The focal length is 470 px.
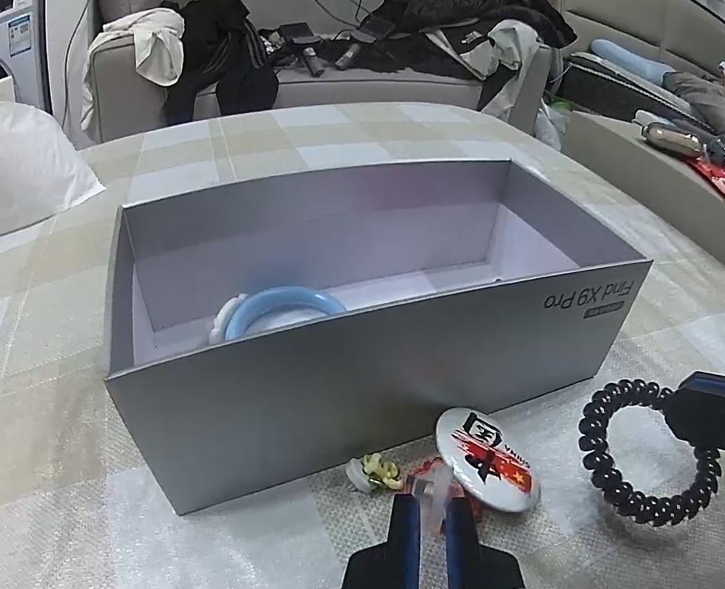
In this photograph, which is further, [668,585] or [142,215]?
[142,215]

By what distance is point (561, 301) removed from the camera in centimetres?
14.2

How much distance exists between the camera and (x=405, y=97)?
4.108ft

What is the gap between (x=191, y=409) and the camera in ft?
0.357

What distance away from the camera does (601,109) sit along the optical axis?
174.8 centimetres

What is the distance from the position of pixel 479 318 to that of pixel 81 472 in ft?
0.483

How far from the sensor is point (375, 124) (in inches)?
18.85

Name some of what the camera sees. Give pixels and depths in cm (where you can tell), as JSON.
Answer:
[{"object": "blue ring", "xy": [284, 305]}, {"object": "white tissue pack", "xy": [2, 161]}, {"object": "black bead bracelet", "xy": [649, 457]}, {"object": "round white badge", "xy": [489, 461], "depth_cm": 13.2}, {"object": "open grey box", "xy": [352, 381], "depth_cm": 12.6}, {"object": "small yellow-green charm", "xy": [375, 473], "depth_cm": 13.8}]

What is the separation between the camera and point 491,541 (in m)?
0.126

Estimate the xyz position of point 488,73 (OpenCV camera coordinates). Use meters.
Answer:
(0.357, -0.708, 1.312)

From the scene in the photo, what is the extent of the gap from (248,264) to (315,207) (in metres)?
0.037

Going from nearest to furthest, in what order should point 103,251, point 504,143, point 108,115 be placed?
point 103,251 < point 504,143 < point 108,115

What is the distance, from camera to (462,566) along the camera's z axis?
7.7 centimetres

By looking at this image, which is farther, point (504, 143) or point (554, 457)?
point (504, 143)

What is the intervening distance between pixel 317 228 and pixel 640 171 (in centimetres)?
35.5

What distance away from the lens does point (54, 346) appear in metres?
0.191

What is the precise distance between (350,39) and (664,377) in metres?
1.331

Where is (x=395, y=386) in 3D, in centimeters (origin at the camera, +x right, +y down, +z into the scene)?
(1.0, 2.7, 13.5)
